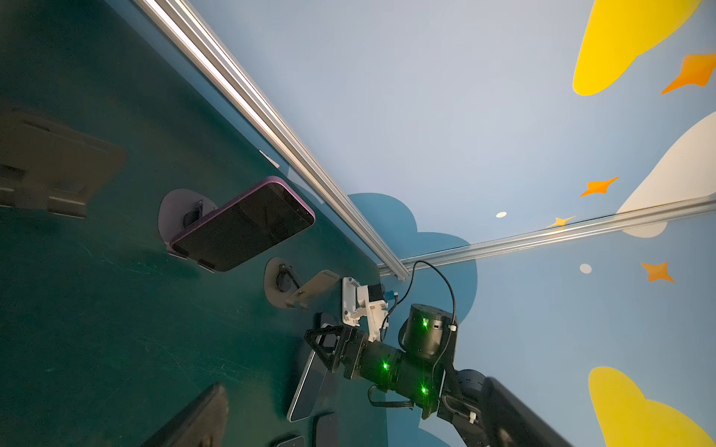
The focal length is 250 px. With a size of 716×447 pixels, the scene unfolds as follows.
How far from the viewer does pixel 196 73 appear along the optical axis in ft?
1.111

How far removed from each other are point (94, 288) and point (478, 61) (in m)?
0.492

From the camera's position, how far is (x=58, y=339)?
19.5 cm

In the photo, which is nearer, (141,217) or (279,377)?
(141,217)

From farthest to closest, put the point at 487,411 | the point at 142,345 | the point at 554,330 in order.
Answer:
the point at 554,330, the point at 142,345, the point at 487,411

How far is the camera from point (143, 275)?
0.255 m

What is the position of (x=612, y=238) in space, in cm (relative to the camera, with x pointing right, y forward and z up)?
(70.8, 68.4, 2.6)

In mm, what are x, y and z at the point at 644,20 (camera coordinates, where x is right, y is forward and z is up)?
(346, 301, 254)

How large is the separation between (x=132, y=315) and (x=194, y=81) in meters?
0.293

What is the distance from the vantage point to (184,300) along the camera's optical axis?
286mm

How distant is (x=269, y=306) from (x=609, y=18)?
564 mm

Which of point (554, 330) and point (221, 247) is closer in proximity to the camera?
point (221, 247)

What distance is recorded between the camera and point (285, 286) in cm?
43.6

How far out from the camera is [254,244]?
274mm

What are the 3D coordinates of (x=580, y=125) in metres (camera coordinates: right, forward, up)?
(0.386, 0.427, 0.195)

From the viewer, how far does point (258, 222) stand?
0.252 meters

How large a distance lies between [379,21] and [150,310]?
0.393 metres

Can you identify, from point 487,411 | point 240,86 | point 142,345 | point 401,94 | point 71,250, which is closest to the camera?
point 487,411

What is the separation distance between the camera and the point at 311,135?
17.19 inches

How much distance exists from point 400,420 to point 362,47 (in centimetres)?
81.6

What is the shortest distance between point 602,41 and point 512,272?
22.17 inches

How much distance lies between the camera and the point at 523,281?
0.735 m
